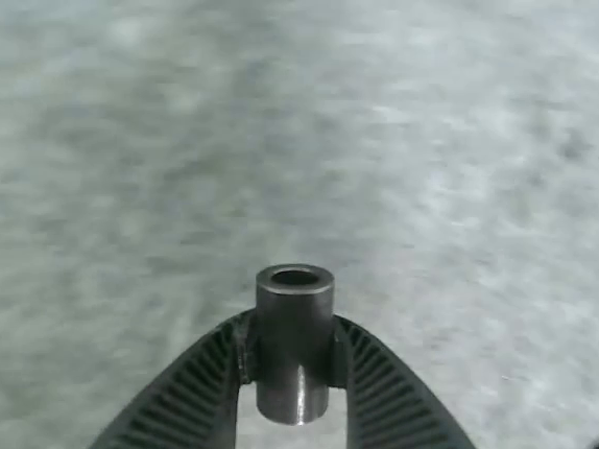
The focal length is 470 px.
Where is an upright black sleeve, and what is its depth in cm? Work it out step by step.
Location: (294, 313)
Edge pixels: (293, 264), (293, 424)
Apparent size = 424 − 264 = 160 px
Physical size ≈ 4.1 cm
Distance from the camera = focal length × physical size / apparent size = 470 × 4.1 / 160 = 12.0 cm
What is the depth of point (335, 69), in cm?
15.4
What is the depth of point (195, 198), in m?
0.142
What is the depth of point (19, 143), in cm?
13.0
